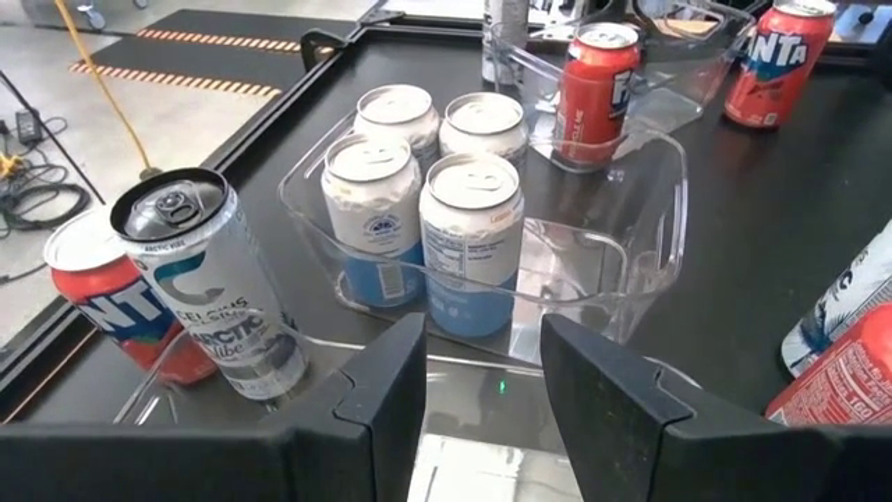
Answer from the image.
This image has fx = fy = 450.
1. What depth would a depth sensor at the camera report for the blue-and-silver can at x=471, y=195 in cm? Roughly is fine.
26 centimetres.
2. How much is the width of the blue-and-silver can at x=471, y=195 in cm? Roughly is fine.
6 centimetres.
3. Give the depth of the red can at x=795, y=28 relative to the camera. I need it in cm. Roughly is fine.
45 centimetres.
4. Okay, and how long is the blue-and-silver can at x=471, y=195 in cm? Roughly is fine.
13 centimetres.
